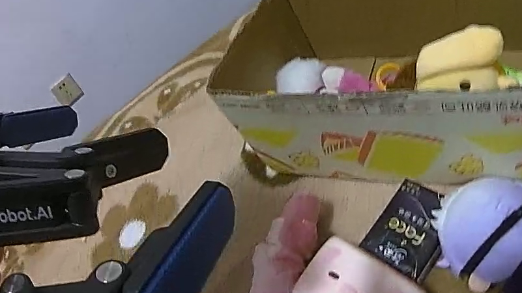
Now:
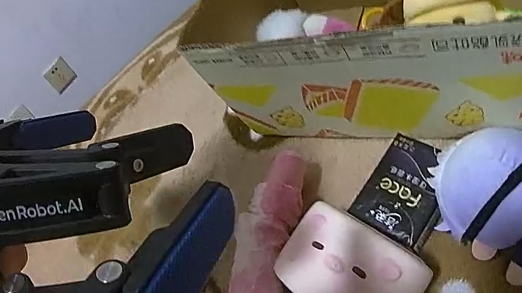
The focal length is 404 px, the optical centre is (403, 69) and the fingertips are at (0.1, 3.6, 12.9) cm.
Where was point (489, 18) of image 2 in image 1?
[492, 85]
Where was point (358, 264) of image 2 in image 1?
[369, 292]
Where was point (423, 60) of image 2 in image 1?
[432, 118]
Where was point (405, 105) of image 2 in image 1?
[413, 154]
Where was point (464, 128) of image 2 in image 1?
[466, 176]
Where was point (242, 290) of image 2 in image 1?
out of view
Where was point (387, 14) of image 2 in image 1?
[401, 74]
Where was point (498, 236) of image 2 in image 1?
[492, 272]
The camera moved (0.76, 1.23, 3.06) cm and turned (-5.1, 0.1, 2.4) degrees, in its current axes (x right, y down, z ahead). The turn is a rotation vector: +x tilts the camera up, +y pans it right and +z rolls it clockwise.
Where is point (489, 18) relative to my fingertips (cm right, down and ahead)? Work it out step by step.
Same point in image 1: (492, 85)
Lens distortion: too large to triangulate
Depth ≈ 21.8 cm
Right of the camera ≈ 4.8 cm
Down from the camera ≈ -2.8 cm
Offset = (right, down, depth) - fingertips = (4.8, -2.8, 21.8) - (0.1, 3.6, 12.9) = (4.7, -6.4, 8.9) cm
Between the fingers? no
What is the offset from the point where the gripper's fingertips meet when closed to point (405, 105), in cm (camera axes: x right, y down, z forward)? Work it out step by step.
Same point in image 1: (413, 154)
Lens distortion: too large to triangulate
Depth ≈ 24.7 cm
Right of the camera = (x - centre x) · depth / focal length = (405 - 403) · 24.7 / 404 = 0.1 cm
Down from the camera = (y - centre y) · depth / focal length = (105 - 69) · 24.7 / 404 = 2.2 cm
Offset = (right, down, depth) - fingertips = (0.1, 2.2, 24.7) - (0.1, 3.6, 12.9) = (0.0, -1.4, 11.8) cm
Between the fingers? no
